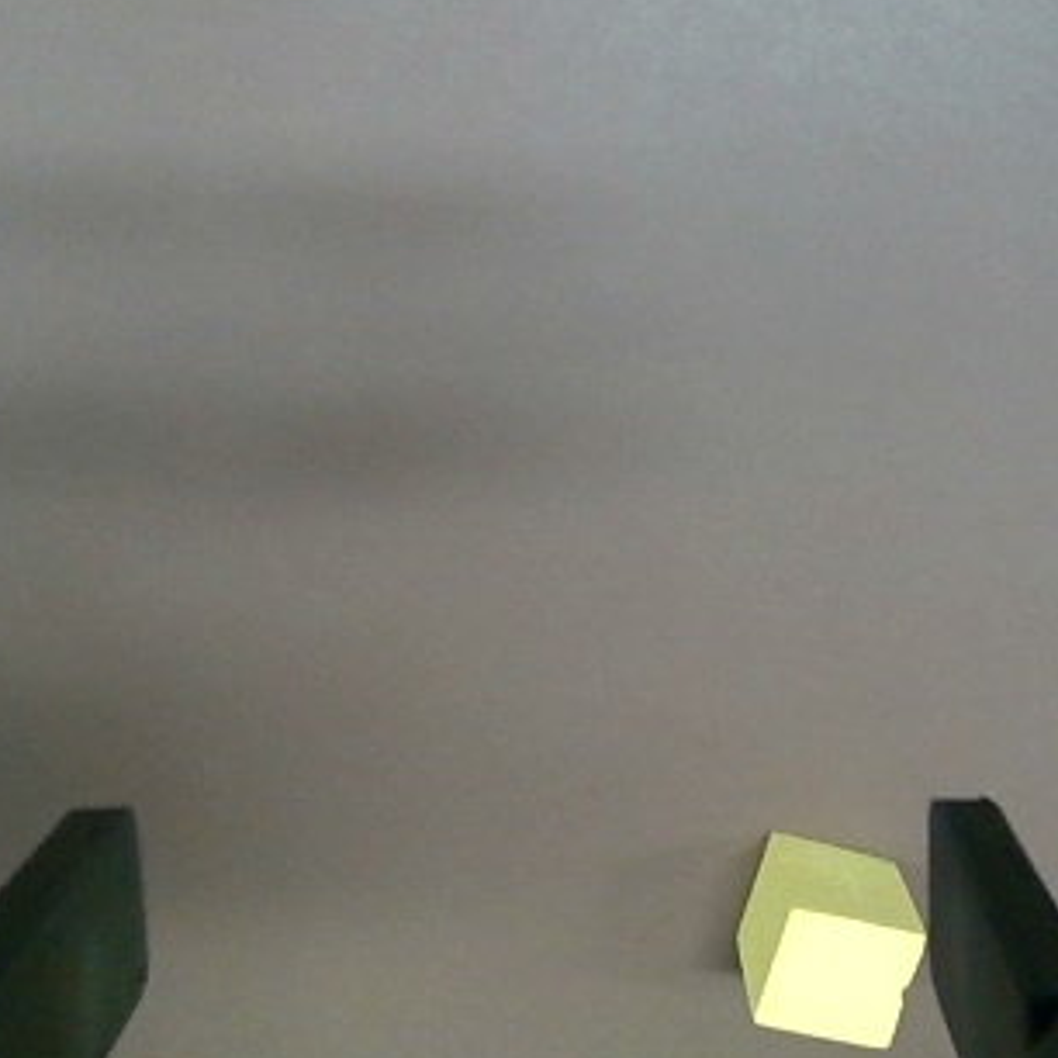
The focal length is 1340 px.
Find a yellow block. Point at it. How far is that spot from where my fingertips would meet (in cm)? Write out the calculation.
Where the fingertips would meet: at (538, 824), depth: about 16.4 cm
Yellow block: at (834, 942), depth: about 57.1 cm
Forward = object depth - fingertip depth = 57.1 - 16.4 = 40.7 cm
Right of the fingertips: about 10.0 cm
Down from the fingertips: about 20.0 cm
Straight-line distance = sqrt(forward^2 + right^2 + down^2) = sqrt(40.7^2 + 10.0^2 + 20.0^2) = 46.4 cm
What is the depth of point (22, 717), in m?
0.596
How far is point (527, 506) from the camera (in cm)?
58.5
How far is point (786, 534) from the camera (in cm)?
59.3
